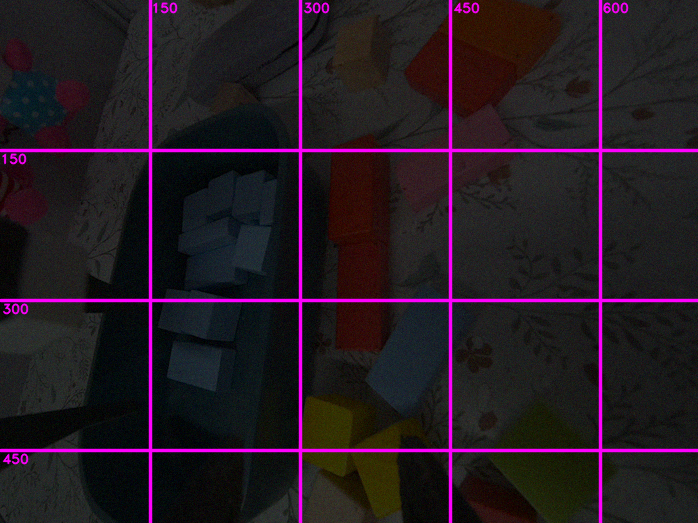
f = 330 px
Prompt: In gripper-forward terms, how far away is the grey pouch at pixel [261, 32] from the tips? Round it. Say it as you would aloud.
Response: twenty-six centimetres

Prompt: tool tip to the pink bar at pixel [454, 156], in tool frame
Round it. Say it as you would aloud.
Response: right: seven centimetres, up: six centimetres and forward: thirteen centimetres

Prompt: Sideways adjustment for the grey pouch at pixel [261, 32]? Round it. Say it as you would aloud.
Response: left: five centimetres

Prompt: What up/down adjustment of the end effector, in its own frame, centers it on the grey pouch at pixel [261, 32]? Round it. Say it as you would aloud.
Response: up: thirteen centimetres

